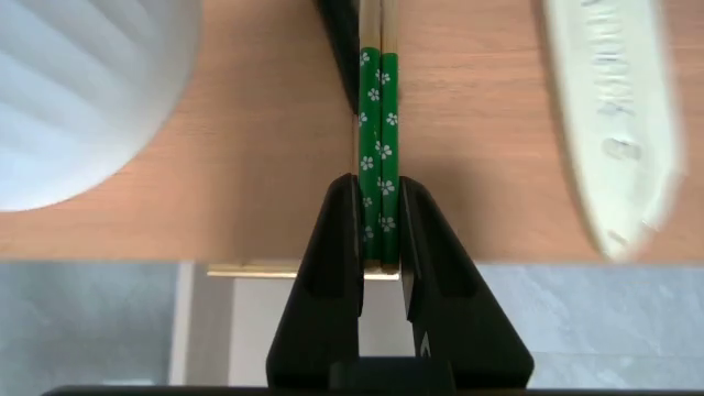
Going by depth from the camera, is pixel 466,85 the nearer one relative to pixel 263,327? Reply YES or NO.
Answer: YES
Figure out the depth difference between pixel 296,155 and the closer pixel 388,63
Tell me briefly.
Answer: Compared with pixel 388,63, pixel 296,155 is farther from the lens by 1.5 in.
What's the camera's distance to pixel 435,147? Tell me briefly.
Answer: Pixel 435,147 lies at roughly 6.5 in from the camera.
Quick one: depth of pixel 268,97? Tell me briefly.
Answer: The camera sees pixel 268,97 at a depth of 6.8 in.
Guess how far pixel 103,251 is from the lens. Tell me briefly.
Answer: In this image, the depth of pixel 103,251 is roughly 6.4 in.
